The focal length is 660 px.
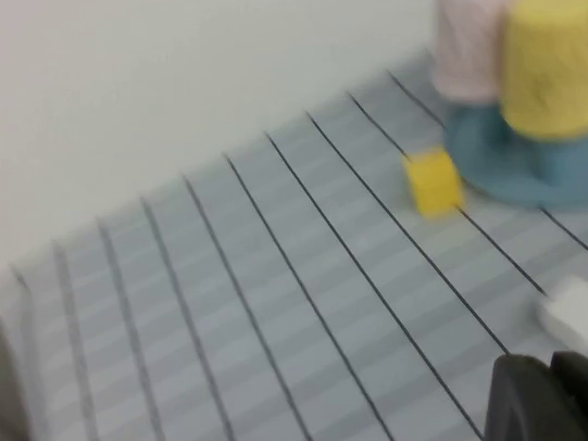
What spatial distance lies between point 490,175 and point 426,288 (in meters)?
0.126

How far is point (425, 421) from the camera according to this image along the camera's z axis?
1.477 ft

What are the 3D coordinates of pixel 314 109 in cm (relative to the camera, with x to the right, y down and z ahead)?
(2.3, -12.4, 73.5)

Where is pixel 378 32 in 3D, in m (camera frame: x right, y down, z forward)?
(0.091, -0.202, 0.717)

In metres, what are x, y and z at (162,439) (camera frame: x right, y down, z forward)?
(-0.100, 0.167, 0.502)

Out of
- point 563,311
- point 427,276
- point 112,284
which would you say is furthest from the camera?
point 112,284

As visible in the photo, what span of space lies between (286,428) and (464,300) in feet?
0.547

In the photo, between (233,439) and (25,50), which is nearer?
(233,439)

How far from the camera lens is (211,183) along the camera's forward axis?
2.321 feet

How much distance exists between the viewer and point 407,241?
0.572 meters

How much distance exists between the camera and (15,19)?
0.570 metres

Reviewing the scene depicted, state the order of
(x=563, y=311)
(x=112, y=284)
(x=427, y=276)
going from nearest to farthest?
(x=563, y=311), (x=427, y=276), (x=112, y=284)

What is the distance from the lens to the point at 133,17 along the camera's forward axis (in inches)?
23.94

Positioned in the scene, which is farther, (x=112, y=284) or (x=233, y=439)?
(x=112, y=284)

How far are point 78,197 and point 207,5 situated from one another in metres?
0.234

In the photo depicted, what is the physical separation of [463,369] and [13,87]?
456 millimetres

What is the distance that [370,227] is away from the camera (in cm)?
59.8

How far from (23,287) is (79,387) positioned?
16.9 centimetres

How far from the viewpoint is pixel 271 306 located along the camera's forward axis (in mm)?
565

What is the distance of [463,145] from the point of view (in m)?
0.617

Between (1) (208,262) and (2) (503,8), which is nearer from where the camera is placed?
(2) (503,8)

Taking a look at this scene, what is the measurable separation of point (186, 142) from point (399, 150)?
222 mm

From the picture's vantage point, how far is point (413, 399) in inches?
18.33
